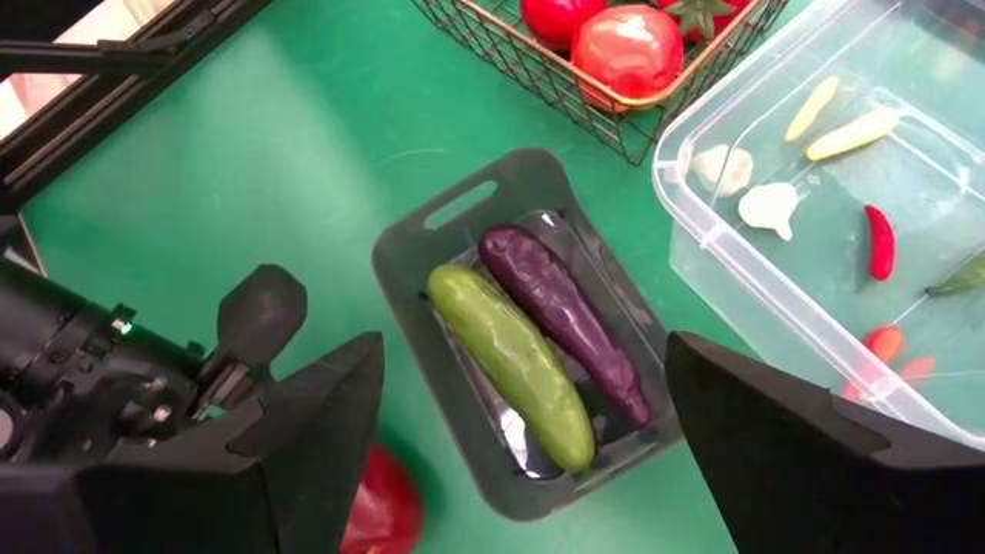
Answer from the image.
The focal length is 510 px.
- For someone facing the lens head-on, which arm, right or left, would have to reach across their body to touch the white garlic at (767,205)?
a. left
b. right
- b
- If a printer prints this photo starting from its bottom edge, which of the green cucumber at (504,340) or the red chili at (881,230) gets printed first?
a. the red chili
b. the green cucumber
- b
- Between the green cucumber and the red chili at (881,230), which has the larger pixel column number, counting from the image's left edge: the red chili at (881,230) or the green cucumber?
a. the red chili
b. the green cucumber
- a
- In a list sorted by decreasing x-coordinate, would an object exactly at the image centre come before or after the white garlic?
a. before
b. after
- b
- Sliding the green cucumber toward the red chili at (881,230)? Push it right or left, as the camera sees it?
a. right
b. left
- a
